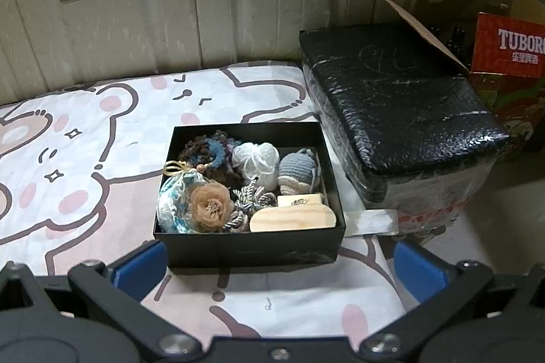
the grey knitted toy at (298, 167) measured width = 2 inches.
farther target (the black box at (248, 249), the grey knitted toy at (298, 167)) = The grey knitted toy.
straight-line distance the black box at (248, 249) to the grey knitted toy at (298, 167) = 5 inches.
